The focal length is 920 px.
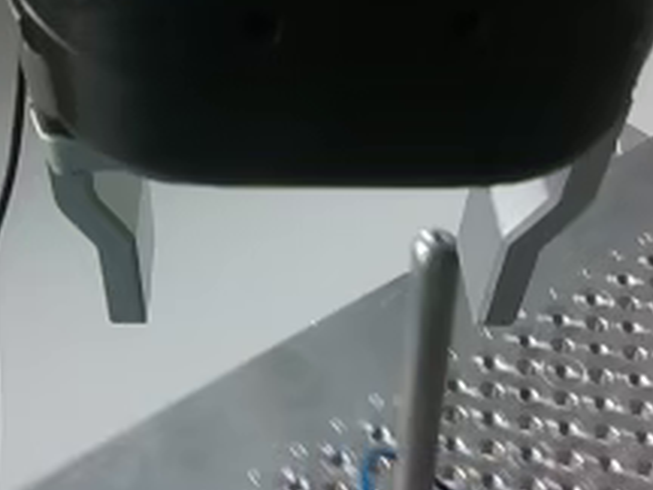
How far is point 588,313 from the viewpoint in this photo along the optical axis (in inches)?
16.16

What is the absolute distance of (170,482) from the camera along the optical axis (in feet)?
1.145

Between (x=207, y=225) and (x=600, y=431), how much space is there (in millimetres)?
1151

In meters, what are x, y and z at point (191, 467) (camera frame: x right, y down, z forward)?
(-0.052, 0.087, 0.354)

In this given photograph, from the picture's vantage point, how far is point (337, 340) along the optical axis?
0.400 meters

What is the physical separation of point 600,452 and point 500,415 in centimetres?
3.8

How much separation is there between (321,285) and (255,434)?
1015mm

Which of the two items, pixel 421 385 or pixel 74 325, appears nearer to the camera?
pixel 421 385

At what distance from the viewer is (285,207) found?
4.960ft

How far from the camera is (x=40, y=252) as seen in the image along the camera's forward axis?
142.3 cm

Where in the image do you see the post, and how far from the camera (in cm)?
(424,406), 24.9 cm

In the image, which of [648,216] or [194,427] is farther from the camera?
[648,216]

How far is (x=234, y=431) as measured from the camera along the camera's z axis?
366mm

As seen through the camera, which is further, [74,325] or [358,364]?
[74,325]

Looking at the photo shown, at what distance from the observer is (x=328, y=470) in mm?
354

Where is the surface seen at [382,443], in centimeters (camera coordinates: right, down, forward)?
(2.2, 7.8, 36.3)

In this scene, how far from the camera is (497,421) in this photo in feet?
1.219

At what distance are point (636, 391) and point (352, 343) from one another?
0.377ft
